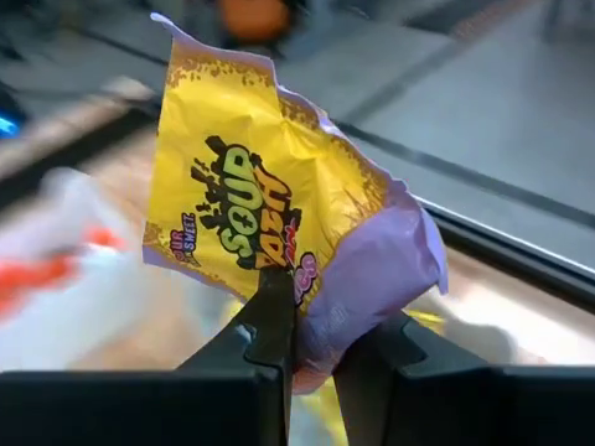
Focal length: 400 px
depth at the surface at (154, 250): 0.121 meters
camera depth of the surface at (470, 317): 0.304 meters
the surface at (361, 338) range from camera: 0.078 meters
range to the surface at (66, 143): 0.543 meters
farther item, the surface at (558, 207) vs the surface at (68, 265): The surface at (558, 207)
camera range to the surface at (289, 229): 0.098 meters
